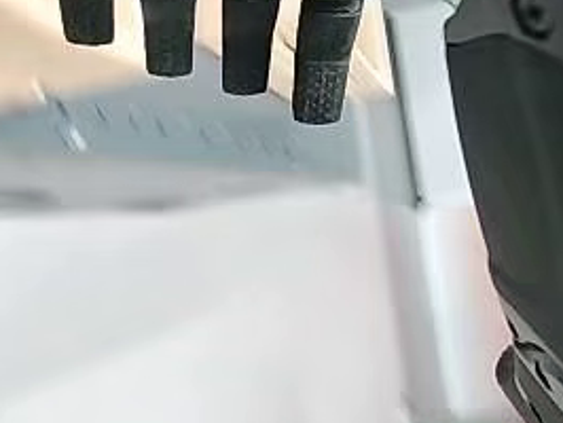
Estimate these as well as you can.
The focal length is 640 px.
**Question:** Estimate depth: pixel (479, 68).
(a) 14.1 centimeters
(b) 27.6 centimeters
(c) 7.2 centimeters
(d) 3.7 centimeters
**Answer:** c

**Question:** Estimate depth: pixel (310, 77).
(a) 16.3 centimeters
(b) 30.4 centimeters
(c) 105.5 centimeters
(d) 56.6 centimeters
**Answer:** a

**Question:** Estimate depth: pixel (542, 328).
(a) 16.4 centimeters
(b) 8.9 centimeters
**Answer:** b

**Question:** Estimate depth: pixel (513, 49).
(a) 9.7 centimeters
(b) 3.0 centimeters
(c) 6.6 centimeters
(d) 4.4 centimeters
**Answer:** c

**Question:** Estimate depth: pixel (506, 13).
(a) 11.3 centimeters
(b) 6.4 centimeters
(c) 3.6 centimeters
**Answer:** b

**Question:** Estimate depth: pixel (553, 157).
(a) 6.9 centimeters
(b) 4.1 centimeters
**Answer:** a

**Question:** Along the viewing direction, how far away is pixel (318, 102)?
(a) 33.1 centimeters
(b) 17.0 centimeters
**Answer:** b

